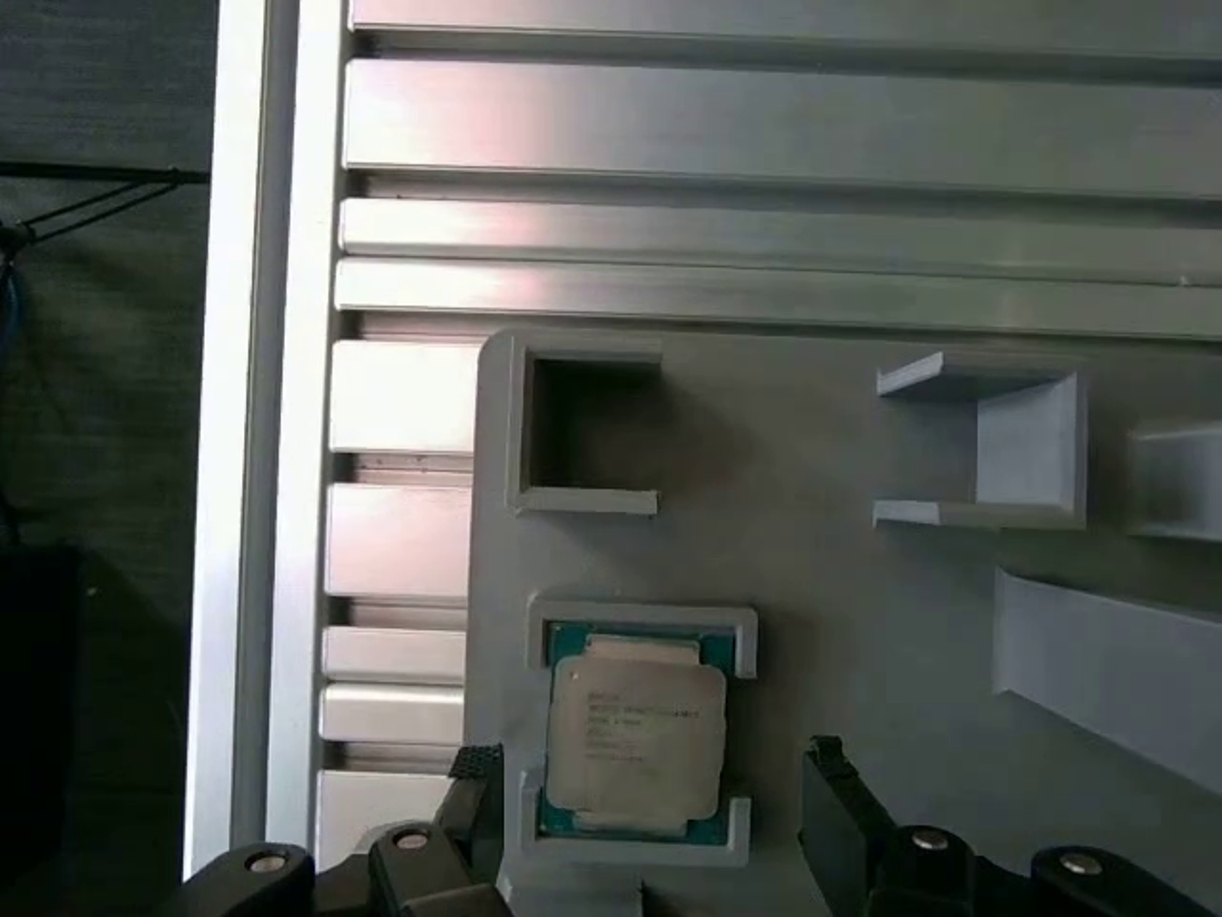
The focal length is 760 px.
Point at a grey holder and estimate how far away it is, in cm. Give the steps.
Pixel: (1028, 405)
Edges: (980, 526), (983, 354)
Apparent size = sqrt((983 - 980)^2 + (526 - 354)^2) = 172 px
True size: about 3.8 cm
Distance = focal length * true size / apparent size = 760 * 3.8 / 172 = 16.8 cm
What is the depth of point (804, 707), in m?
0.20
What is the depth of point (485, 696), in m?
0.20
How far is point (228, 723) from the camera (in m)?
0.21
